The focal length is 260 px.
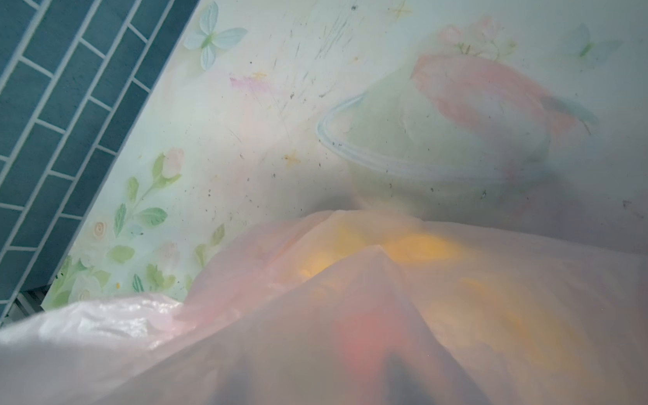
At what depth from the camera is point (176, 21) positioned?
0.47 meters

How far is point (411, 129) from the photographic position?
1.004 feet

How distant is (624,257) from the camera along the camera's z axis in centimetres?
22.8

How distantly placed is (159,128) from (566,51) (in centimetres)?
52.4

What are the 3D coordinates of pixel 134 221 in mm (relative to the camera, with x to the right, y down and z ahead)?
(-288, 27, 384)

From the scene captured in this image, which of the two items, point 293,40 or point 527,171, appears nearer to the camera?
point 527,171

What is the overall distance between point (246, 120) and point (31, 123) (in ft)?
1.00

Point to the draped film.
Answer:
(298, 335)

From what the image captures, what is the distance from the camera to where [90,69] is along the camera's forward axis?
0.40 meters

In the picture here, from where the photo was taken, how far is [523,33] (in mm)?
299

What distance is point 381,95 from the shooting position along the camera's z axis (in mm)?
325

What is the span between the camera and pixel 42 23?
0.34 m

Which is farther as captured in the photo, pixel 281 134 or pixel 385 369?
pixel 281 134

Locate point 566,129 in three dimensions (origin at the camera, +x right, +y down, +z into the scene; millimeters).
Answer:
(233, -66, 267)

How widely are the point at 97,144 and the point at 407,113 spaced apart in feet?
1.64

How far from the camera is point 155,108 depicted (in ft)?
1.39

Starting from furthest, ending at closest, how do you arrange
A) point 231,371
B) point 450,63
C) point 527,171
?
1. point 450,63
2. point 527,171
3. point 231,371

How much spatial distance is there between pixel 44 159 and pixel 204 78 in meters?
0.27
